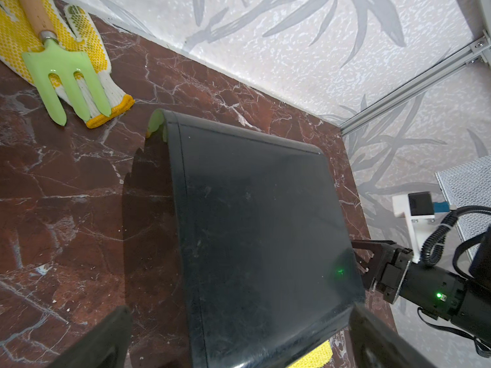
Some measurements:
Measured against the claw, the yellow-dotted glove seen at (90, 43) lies left.
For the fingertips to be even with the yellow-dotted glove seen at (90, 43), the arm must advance 31.0 centimetres.
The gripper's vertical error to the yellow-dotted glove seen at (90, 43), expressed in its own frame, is 12.6 centimetres up.
